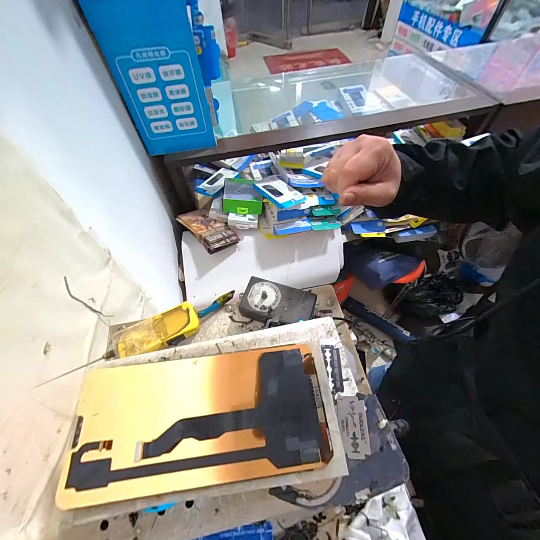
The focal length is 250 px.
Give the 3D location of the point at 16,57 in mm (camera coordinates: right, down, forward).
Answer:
(-441, -371, 434)

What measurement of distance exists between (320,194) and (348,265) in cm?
40.8

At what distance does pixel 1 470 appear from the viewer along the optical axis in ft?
0.756

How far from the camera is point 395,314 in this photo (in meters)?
1.363

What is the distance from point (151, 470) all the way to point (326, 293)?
0.267 meters

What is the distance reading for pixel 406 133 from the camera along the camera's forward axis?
1.131 metres

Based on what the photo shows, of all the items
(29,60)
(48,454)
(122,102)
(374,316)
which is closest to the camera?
(48,454)

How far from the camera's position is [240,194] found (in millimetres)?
902

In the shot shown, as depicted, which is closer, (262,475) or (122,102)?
(262,475)

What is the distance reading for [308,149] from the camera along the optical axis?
1.006 meters

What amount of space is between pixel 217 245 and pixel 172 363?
682 mm

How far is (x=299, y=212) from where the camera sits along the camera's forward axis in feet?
2.828

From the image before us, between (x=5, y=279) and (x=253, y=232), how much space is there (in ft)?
2.257

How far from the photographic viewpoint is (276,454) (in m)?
0.149

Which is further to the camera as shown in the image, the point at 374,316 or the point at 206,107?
the point at 374,316

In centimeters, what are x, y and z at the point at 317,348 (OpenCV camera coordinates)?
(3.5, 5.8, 18.3)

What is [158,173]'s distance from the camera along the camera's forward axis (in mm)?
819

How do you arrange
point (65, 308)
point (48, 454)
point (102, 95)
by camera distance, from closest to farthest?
point (48, 454), point (65, 308), point (102, 95)

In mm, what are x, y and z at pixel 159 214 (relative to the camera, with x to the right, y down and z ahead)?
(-370, -186, 832)

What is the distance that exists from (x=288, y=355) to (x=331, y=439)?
0.056 m

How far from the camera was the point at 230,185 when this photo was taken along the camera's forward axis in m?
0.942

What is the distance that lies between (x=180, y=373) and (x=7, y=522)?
0.793ft

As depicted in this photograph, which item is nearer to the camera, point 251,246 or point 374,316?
point 251,246
